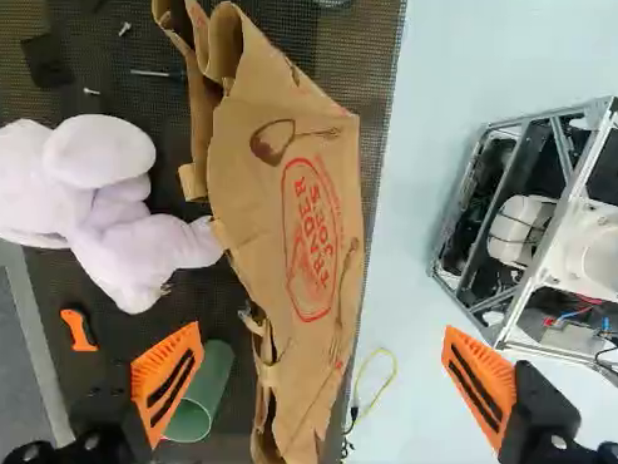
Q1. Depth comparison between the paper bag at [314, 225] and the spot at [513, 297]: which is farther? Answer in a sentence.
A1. Seen from the camera, of the paper bag at [314, 225] and the spot at [513, 297] the further one is the spot at [513, 297].

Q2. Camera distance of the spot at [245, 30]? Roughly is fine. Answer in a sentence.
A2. Along the camera's viewing axis, the spot at [245, 30] is 16 cm out.

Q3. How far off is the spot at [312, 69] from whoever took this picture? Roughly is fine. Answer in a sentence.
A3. The spot at [312, 69] lies at roughly 47 cm from the camera.

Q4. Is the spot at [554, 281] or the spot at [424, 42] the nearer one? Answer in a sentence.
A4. Looking at the spot at [554, 281] and the spot at [424, 42], the camera sits closer to the spot at [554, 281].

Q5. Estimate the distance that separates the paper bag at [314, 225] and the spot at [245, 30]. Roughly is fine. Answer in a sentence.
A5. As the crow flies, the paper bag at [314, 225] to the spot at [245, 30] is 22 cm.

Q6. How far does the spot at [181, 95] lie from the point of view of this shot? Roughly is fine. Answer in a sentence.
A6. The camera is separated from the spot at [181, 95] by 49 cm.

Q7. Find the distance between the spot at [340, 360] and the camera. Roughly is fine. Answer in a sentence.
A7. The camera sees the spot at [340, 360] at a depth of 35 cm.

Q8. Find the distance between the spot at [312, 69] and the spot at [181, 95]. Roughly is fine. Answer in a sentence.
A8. A straight line from the spot at [312, 69] to the spot at [181, 95] would be 20 cm long.

